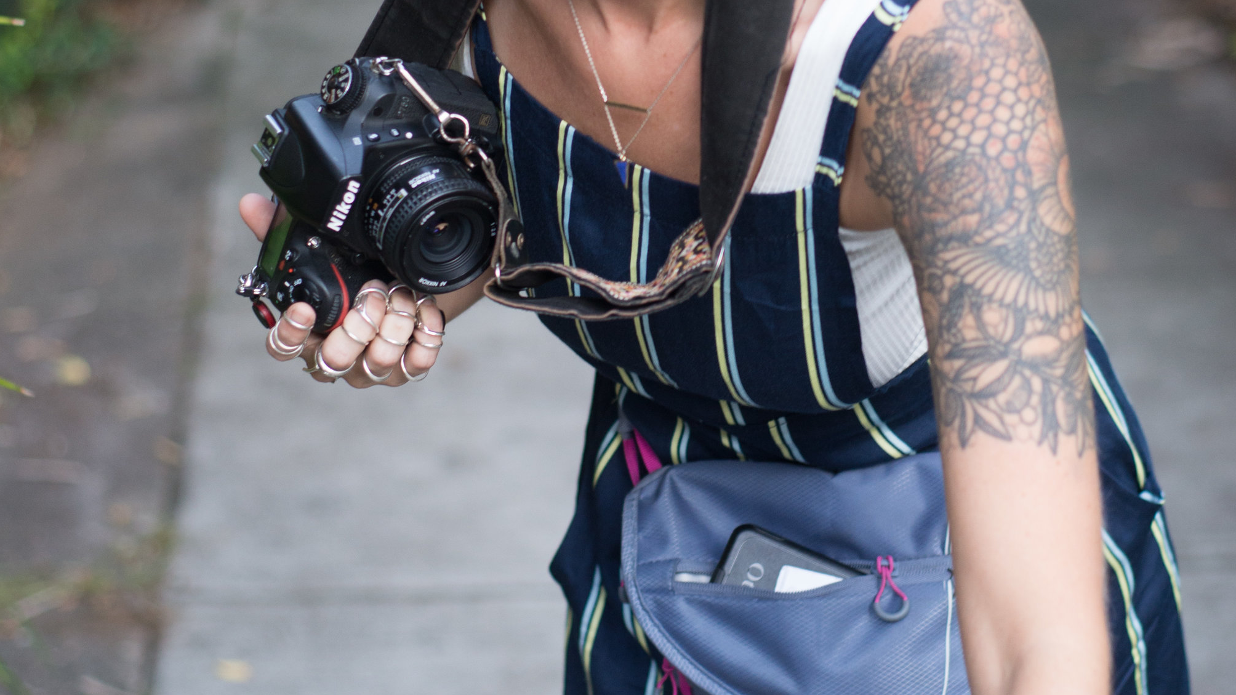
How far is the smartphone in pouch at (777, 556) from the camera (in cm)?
171.5
